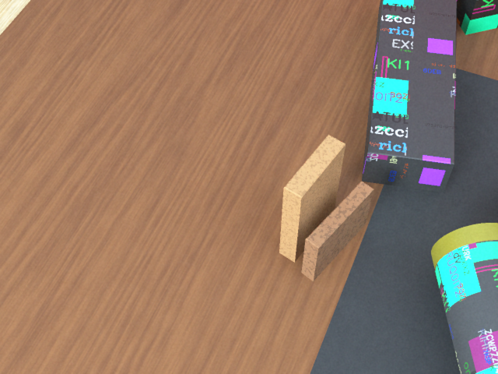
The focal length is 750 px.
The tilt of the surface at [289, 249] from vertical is 0 deg.
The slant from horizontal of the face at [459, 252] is 42 deg.
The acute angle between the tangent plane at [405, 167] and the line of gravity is 0 deg.
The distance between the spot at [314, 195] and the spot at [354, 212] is 42 mm.
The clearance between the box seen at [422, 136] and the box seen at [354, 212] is 37 mm.
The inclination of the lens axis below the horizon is 56 deg.
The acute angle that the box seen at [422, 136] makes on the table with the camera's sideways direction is 81 deg.
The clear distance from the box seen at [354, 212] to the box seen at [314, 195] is 10 mm.
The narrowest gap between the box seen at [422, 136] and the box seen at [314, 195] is 41 mm.
